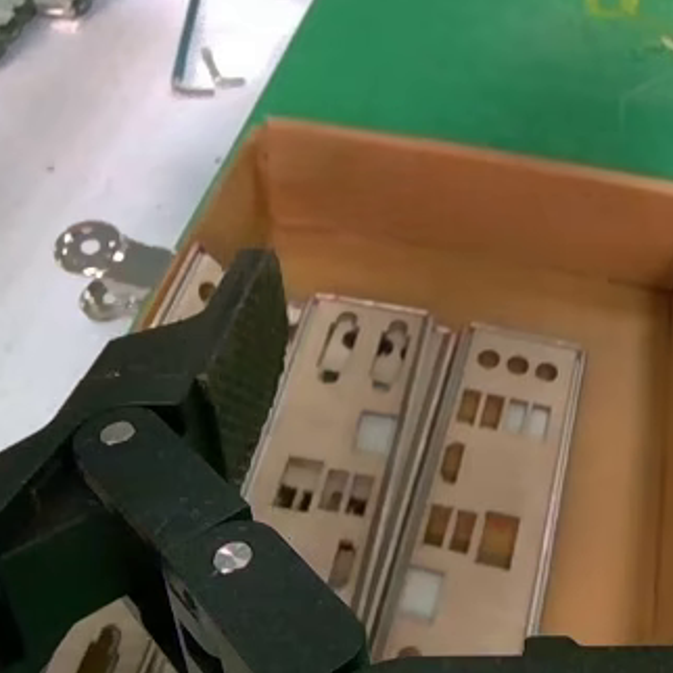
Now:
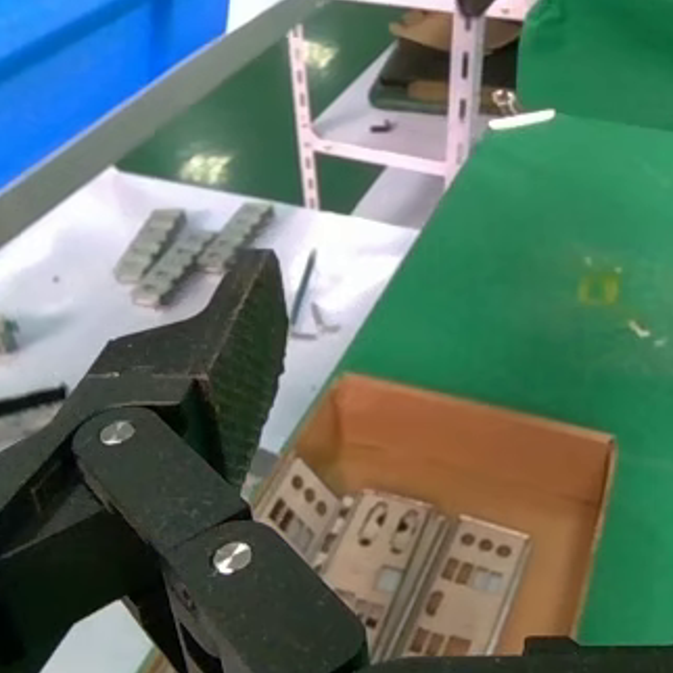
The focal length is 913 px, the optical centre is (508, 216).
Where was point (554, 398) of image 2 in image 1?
[579, 145]
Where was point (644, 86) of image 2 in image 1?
out of view
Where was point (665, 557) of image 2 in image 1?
out of view
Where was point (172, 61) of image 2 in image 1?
out of view
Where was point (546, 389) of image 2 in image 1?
[565, 134]
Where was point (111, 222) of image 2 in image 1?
out of view
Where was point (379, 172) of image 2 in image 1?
out of view
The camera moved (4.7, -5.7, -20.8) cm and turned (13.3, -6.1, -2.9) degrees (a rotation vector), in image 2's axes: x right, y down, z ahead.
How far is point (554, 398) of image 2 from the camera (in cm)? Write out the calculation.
In image 1: (579, 145)
Lens distortion: small
With the camera's turn undone = (579, 145) rotated by (-13.3, 6.1, 2.9) degrees = (678, 365)
Parallax in x = 678 - 554 = 124 px
Pixels from centre = 678 - 508 = 170 px
Depth = (focal length * move right - pixels from centre * move ahead) / parallax = (913 * 4.7 - 170 * (-20.8)) / 124 = (4291.1 - (-3536)) / 124 = 7827.1 / 124 = 63.1 cm
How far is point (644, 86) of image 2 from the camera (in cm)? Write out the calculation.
In image 1: out of view, so can't triangulate
Depth ~ 145.8 cm
